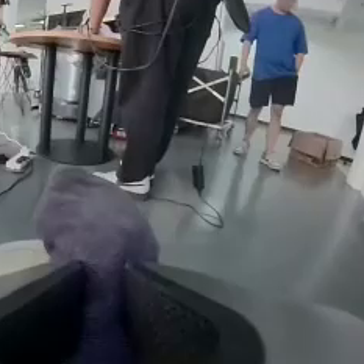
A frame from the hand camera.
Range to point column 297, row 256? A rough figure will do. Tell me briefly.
Maybe 3 feet.

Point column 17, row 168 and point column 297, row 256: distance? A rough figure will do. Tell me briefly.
Just about 5 feet.

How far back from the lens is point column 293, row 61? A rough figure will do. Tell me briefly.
Depth: 7 feet.

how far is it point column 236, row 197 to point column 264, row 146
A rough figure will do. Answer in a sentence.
I'd say 6 feet.

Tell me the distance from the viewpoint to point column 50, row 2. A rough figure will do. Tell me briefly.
Approximately 12 feet.

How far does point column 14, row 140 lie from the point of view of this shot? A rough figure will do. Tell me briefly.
Depth: 5 feet.

